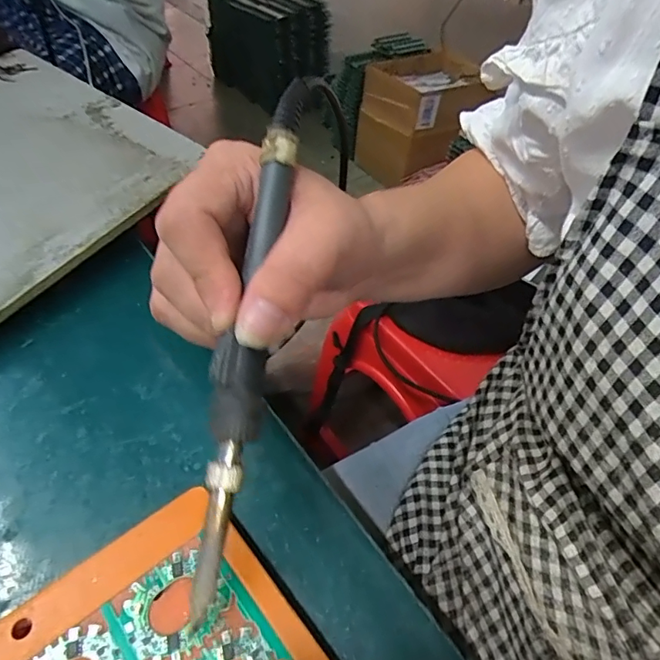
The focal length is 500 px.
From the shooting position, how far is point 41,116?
13.84 inches

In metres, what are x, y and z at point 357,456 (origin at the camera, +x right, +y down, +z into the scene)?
(0.023, 0.105, 0.414)

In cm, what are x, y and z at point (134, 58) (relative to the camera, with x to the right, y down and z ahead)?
(-38.3, -53.3, 97.6)

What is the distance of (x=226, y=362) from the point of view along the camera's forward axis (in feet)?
0.558

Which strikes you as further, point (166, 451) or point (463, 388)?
point (463, 388)

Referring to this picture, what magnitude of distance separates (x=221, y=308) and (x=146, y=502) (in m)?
0.104

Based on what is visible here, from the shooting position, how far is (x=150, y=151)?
0.340 metres

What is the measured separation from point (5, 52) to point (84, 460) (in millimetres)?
368

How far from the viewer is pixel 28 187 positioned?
317 millimetres

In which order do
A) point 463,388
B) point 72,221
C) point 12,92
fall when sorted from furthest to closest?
point 463,388 > point 12,92 > point 72,221

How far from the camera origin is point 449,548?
0.309 metres

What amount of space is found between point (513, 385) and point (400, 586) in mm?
187

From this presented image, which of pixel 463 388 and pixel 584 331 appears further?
pixel 463 388

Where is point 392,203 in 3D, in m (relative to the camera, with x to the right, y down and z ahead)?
(0.032, -0.065, 0.255)

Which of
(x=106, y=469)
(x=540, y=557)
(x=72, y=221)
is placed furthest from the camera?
(x=72, y=221)

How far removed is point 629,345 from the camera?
0.608 feet

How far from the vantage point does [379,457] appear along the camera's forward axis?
39.3 cm

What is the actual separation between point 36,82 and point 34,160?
90 mm

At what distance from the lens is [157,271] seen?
0.622 ft

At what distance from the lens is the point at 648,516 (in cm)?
18.1

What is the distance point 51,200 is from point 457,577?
0.343 meters

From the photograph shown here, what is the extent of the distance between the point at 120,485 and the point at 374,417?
88.3 centimetres
